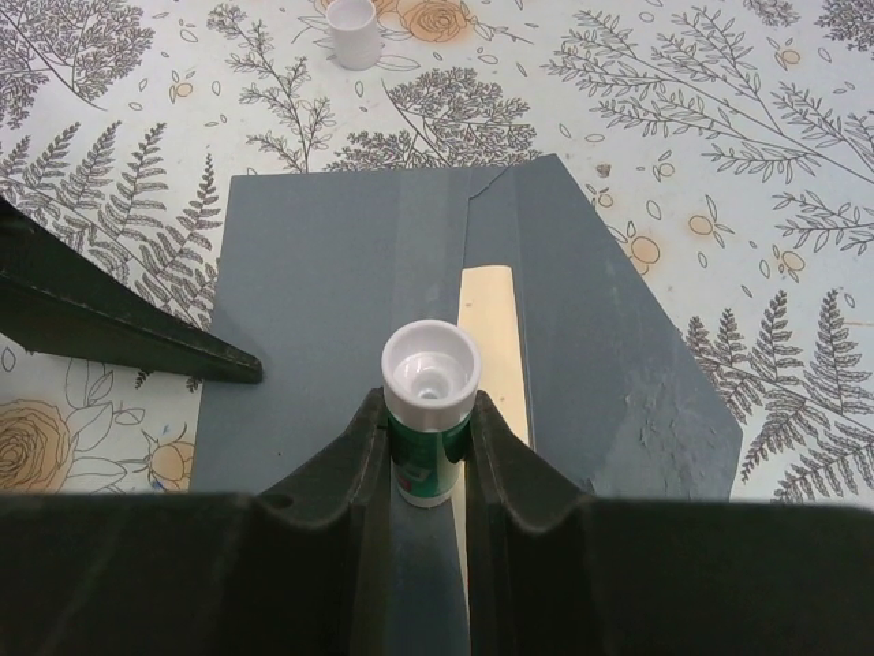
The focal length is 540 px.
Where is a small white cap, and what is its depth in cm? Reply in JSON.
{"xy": [357, 41], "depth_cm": 21.8}
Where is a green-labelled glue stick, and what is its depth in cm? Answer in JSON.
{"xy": [432, 365], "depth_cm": 10.8}
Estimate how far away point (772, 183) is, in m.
0.202
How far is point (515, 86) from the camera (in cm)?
22.4
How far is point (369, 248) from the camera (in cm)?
19.7
